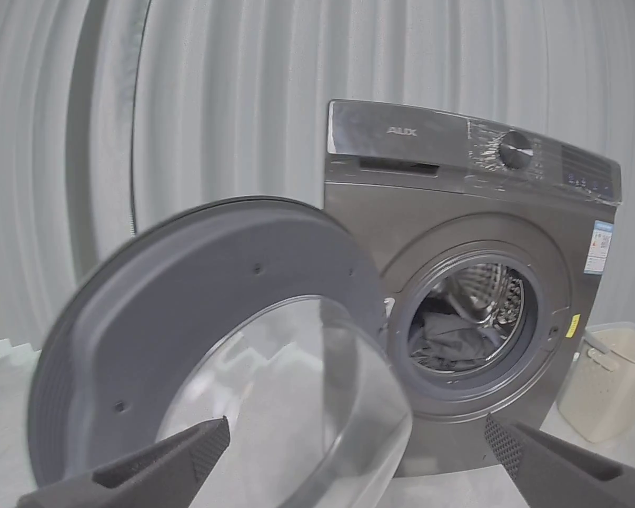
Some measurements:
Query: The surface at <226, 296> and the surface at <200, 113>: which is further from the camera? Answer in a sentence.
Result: Of the surface at <226, 296> and the surface at <200, 113>, the one with the larger depth is the surface at <200, 113>.
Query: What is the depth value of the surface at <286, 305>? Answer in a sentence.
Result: The surface at <286, 305> has a depth from the camera of 227 mm.
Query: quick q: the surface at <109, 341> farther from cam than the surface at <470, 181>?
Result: nope
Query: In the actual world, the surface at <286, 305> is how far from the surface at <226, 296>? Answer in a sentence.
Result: From the surface at <286, 305> to the surface at <226, 296> it is 60 mm.
